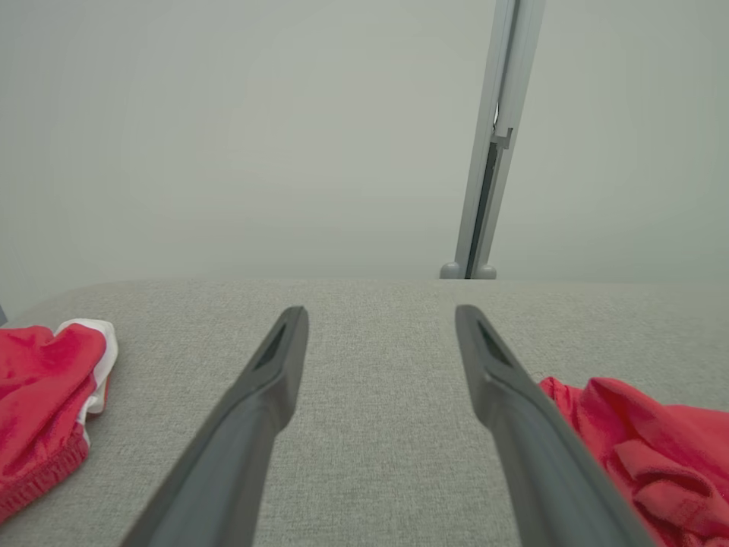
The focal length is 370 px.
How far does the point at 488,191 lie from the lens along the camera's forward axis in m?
0.706

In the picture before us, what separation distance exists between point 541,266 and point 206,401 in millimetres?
709

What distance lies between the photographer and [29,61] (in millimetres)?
597

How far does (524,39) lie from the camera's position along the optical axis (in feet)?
1.916

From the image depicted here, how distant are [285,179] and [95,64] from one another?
332 mm

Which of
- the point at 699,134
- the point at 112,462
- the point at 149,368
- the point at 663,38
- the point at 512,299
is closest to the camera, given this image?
the point at 112,462

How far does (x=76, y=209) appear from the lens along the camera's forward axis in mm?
710

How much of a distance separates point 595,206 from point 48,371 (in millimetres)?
823

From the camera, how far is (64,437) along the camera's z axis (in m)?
0.196

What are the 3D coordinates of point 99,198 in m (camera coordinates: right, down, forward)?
(-0.481, -0.136, 0.701)

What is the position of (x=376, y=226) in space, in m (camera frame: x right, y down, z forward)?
(0.024, -0.091, 0.731)

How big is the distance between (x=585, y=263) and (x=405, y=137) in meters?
0.463

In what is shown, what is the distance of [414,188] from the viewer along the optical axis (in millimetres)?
696

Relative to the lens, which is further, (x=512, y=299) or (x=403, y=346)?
(x=512, y=299)

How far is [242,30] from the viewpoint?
1.921 feet

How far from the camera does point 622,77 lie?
1.957 feet

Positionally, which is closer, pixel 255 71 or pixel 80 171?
pixel 255 71

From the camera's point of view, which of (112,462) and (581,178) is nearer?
(112,462)

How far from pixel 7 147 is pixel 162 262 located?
30.7 centimetres

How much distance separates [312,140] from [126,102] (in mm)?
304

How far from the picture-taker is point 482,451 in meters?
0.214

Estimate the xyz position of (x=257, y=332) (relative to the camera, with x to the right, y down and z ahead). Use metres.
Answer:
(-0.091, 0.051, 0.324)

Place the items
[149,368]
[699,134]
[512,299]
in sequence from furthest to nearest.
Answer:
[699,134], [512,299], [149,368]
